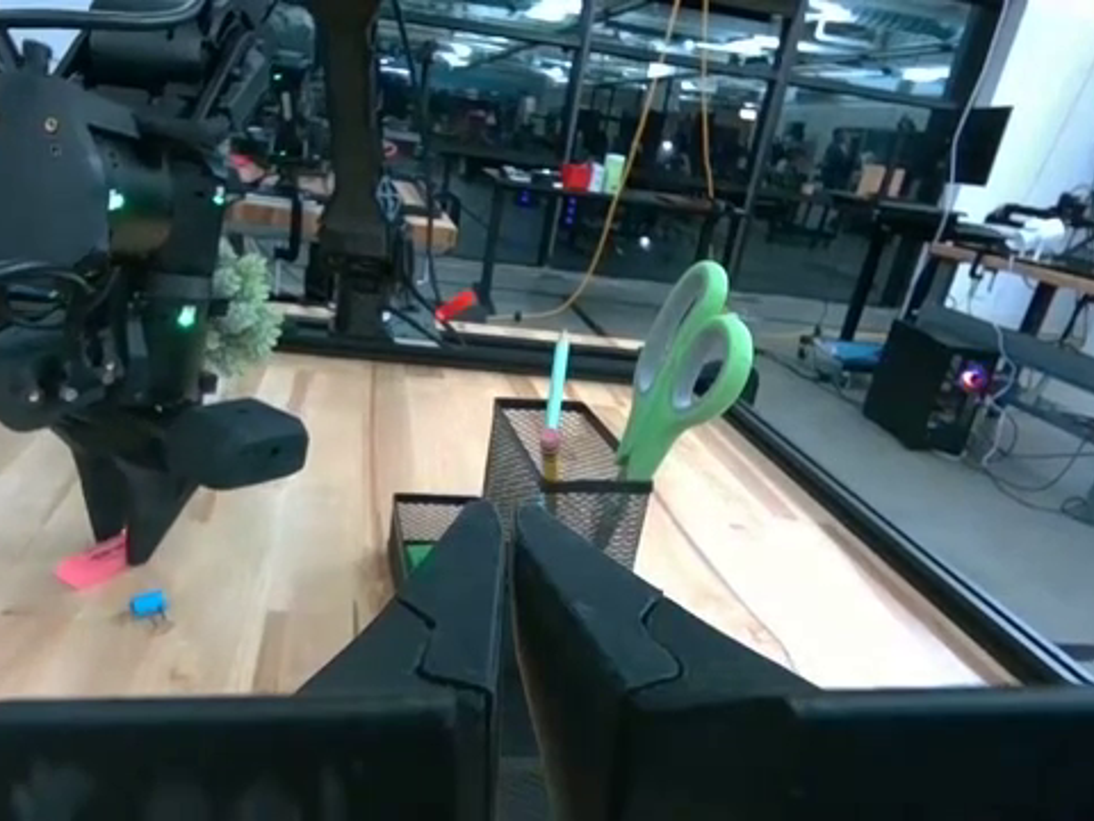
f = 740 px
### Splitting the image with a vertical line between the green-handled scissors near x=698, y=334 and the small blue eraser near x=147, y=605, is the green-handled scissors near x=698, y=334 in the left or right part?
right

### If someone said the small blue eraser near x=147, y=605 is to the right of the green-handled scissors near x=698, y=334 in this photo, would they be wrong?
yes

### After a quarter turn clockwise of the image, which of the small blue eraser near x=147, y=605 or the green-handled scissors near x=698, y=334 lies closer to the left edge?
the small blue eraser

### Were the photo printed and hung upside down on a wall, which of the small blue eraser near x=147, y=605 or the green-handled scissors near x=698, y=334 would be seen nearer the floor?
the green-handled scissors

